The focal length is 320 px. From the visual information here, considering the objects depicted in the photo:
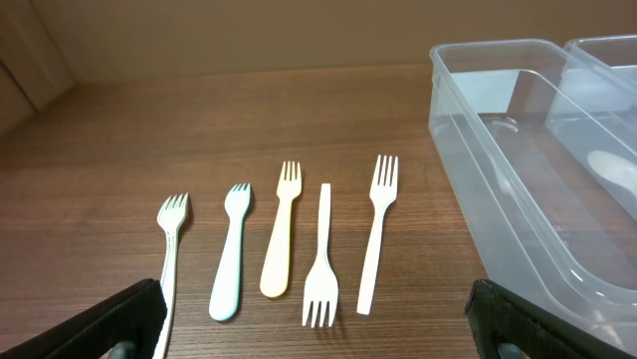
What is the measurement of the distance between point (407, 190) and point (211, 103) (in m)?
0.358

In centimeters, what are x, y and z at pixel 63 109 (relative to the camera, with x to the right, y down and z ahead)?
(-44.5, -12.4, 55.7)

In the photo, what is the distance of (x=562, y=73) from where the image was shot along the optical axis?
342 mm

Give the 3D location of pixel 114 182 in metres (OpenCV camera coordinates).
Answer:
(-0.247, 0.003, 0.388)

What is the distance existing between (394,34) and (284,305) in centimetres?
48.8

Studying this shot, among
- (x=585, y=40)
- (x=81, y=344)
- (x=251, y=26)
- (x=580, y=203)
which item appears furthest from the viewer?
(x=251, y=26)

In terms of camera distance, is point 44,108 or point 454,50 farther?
point 44,108

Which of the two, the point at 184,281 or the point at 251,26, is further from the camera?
the point at 251,26

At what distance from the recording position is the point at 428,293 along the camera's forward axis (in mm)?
252

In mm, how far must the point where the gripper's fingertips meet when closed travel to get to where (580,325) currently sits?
149

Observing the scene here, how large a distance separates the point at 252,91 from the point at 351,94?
171 millimetres

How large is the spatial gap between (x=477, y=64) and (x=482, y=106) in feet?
0.196

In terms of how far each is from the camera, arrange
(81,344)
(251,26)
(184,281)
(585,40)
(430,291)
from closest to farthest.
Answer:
(81,344) → (430,291) → (184,281) → (585,40) → (251,26)

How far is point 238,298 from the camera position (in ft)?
0.856

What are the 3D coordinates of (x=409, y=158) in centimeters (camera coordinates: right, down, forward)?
(10.7, -2.6, 38.0)

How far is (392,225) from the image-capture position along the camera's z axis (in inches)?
12.02

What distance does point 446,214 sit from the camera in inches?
12.23

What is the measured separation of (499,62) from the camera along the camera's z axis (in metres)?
0.374

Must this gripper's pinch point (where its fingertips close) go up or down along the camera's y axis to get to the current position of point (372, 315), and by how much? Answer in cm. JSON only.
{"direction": "down", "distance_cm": 6.8}

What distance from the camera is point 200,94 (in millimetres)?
556

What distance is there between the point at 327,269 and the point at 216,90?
1.373 ft

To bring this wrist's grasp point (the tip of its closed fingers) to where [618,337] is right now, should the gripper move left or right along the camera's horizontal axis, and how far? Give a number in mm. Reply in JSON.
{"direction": "right", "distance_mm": 143}

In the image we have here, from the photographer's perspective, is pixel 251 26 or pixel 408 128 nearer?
pixel 408 128

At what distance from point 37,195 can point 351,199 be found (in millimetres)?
374

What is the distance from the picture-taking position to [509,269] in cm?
22.4

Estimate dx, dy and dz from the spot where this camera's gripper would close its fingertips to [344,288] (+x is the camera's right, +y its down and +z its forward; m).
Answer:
(0.022, 0.054, 0.166)

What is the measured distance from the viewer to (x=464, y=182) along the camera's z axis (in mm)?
302
